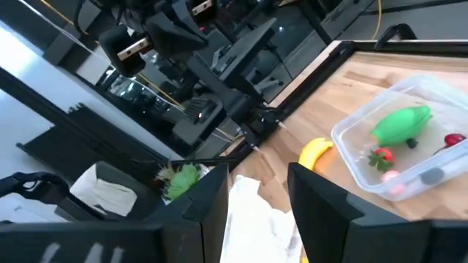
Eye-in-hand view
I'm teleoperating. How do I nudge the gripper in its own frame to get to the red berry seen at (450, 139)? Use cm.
28.5 centimeters to the right, then 6.9 centimeters down, then 20.8 centimeters forward

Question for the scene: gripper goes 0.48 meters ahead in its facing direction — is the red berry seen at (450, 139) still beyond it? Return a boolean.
false

